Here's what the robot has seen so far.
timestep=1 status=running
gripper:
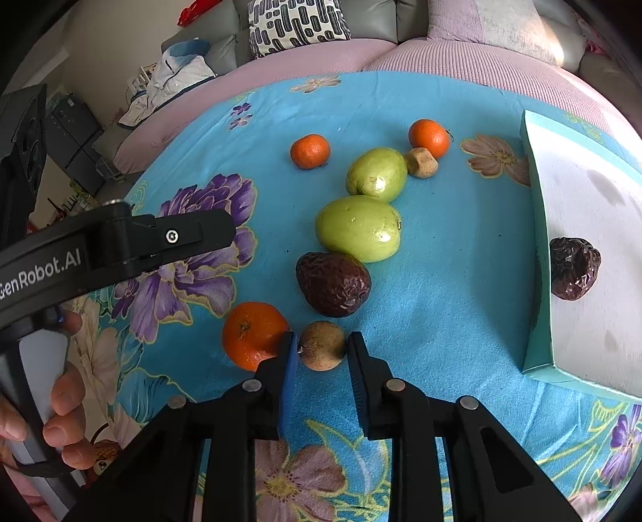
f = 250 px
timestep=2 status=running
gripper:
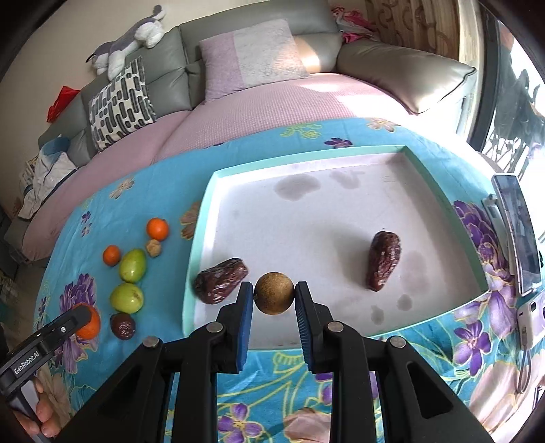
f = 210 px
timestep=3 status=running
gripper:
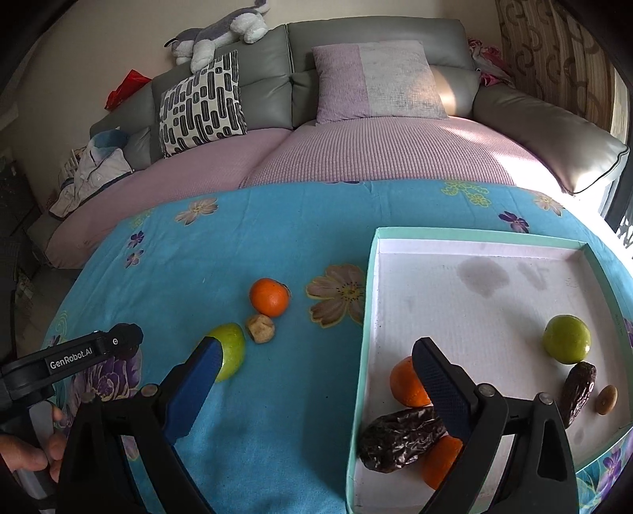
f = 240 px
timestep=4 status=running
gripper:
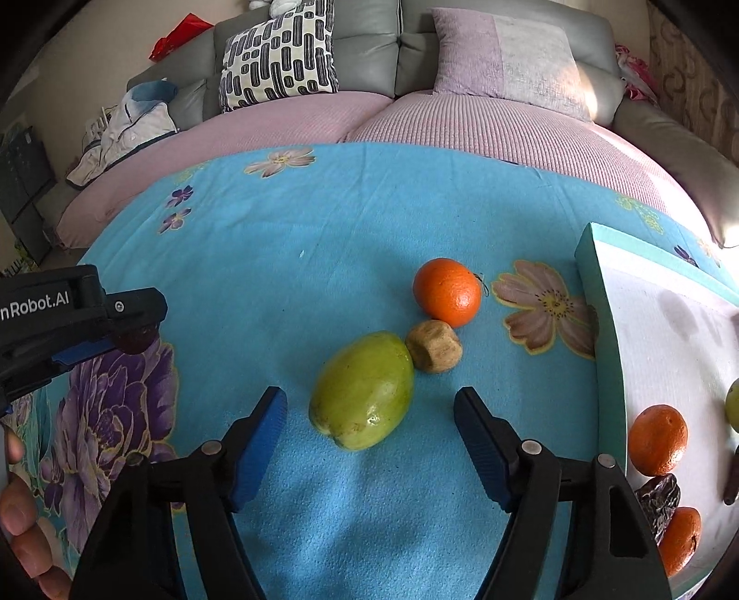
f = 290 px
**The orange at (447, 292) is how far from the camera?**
around 0.125 metres

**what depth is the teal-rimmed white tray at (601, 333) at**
around 0.111 metres

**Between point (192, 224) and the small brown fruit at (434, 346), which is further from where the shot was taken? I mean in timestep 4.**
point (192, 224)

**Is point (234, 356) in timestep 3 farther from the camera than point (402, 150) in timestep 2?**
no

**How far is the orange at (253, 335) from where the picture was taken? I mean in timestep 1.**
around 0.117 metres

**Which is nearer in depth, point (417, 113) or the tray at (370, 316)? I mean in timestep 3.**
the tray at (370, 316)

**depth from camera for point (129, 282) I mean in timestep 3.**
around 0.283 metres

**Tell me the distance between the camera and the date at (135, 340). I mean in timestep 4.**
around 0.110 metres

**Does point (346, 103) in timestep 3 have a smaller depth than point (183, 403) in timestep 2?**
no

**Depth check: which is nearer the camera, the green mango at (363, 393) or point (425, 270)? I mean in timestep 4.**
the green mango at (363, 393)

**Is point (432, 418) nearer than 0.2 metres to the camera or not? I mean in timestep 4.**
yes

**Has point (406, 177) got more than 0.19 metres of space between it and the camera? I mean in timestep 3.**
yes

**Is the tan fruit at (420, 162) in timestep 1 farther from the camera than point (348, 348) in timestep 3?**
no

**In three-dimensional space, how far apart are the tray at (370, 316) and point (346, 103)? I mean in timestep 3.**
around 0.667 metres

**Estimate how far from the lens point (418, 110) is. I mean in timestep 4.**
around 0.397 metres

